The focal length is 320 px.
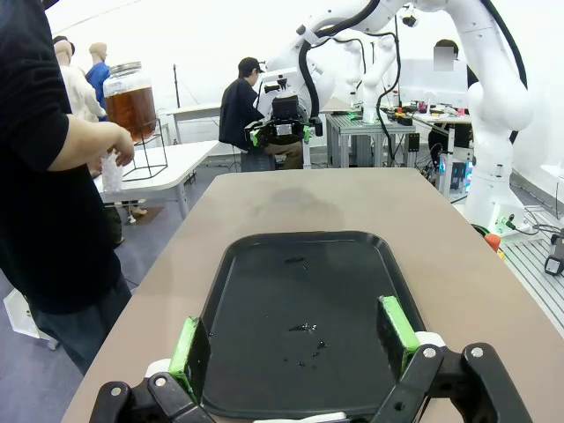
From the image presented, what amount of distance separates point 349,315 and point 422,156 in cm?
276.3

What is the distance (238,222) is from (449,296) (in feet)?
1.380

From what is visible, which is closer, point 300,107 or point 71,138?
point 71,138

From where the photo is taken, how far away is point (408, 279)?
1.457 feet

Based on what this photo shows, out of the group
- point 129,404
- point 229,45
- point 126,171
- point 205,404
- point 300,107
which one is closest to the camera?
point 129,404

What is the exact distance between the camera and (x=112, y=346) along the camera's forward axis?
34.2cm

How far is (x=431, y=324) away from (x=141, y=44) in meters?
4.343

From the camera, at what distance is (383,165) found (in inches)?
103.21

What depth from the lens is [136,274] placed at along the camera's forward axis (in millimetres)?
2072

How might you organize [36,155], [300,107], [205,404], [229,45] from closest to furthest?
[205,404] → [36,155] → [300,107] → [229,45]

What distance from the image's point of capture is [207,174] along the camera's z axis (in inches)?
145.59

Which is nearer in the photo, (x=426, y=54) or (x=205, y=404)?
(x=205, y=404)

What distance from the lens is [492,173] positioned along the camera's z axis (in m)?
0.688

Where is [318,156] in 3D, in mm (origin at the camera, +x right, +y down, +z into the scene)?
(349, -862, 3722)

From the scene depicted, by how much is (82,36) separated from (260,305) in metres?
4.520

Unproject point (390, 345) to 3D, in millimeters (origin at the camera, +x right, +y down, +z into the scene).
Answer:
(41, 48, 118)

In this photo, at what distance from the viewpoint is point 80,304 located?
0.506 meters

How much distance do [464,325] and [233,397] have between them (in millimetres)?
293

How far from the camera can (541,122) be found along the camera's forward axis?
235.3cm

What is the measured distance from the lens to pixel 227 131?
218.1cm

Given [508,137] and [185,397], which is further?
[508,137]

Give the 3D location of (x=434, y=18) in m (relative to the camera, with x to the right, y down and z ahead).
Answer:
(1.692, -2.462, 2.869)

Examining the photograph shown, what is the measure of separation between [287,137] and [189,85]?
3661 millimetres
